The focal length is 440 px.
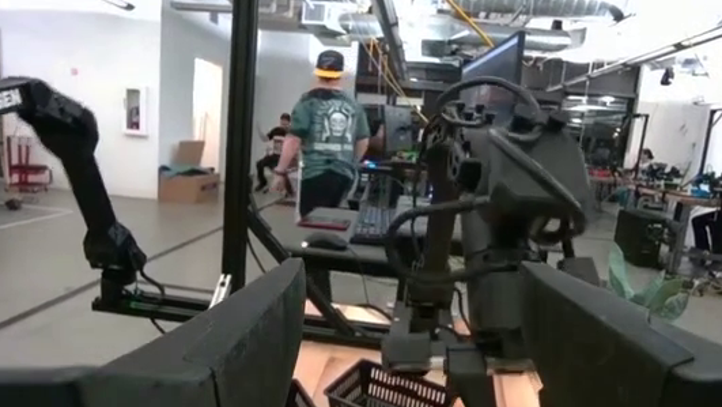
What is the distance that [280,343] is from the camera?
84 mm

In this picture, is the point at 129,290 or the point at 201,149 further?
the point at 201,149

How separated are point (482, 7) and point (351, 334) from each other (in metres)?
4.457

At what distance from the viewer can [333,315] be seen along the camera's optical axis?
0.809 m

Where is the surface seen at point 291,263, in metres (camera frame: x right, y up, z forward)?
(-0.016, -0.014, 0.102)

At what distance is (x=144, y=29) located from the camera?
518.8cm

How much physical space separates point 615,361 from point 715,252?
5.100 meters

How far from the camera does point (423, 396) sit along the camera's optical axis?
620 millimetres

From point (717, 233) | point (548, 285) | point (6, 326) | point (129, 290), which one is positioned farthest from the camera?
point (717, 233)

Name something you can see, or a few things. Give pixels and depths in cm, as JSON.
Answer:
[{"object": "table", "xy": [337, 338], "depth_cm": 81.3}]

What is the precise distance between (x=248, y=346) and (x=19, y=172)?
6.611 metres

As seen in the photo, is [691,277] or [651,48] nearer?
[691,277]

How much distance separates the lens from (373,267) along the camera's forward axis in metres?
1.170

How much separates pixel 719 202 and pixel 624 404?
4961 millimetres

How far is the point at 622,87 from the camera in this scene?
5.293m

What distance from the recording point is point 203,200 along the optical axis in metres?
5.702

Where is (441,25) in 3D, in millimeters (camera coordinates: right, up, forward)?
(963, 2135, 5219)

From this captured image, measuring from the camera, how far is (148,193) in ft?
18.030
